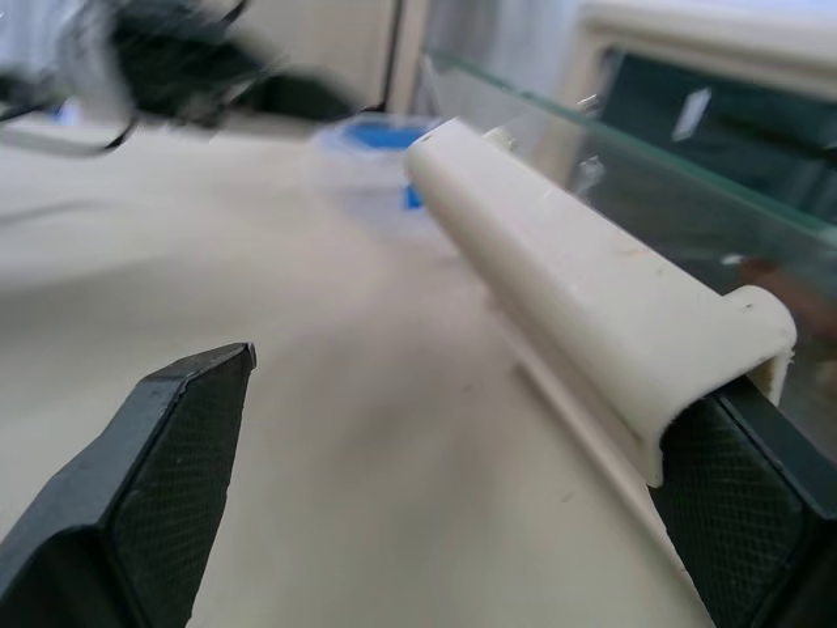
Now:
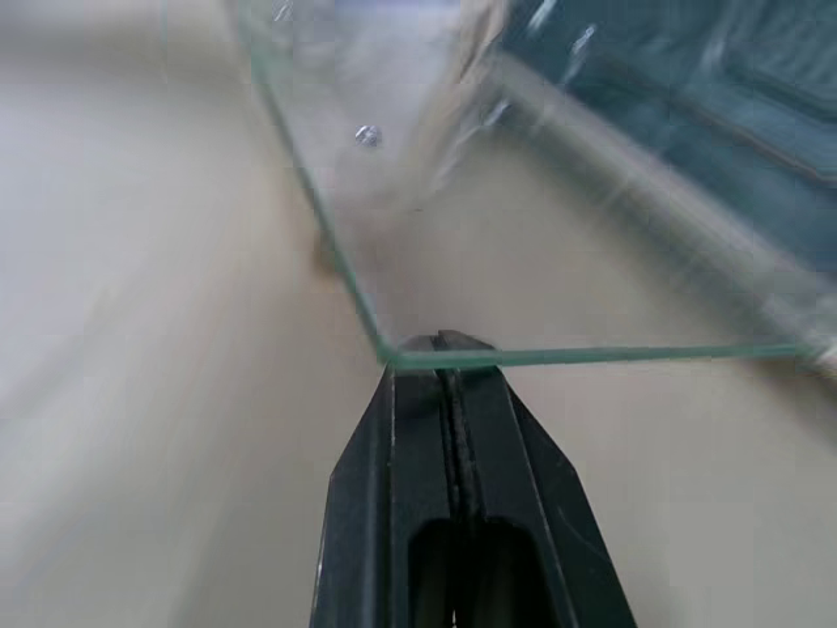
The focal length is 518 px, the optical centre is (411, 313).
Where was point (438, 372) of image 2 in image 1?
moved
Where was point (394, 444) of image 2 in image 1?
on the gripper
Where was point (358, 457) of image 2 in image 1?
on the gripper
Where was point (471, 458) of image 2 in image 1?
on the gripper
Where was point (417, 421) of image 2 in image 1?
on the gripper
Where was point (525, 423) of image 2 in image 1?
on the gripper
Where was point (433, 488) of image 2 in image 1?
on the gripper
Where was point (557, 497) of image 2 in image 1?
on the gripper
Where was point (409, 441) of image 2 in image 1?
on the gripper
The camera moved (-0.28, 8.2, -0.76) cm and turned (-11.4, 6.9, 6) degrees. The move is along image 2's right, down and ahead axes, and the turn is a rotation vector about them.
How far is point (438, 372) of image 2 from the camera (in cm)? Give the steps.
Same point in image 1: it moved, so can't triangulate
Estimated depth ≈ 7.7 cm
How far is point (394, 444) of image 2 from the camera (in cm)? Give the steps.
Same point in image 1: it moves with the camera, so can't triangulate
Estimated depth ≈ 6.6 cm
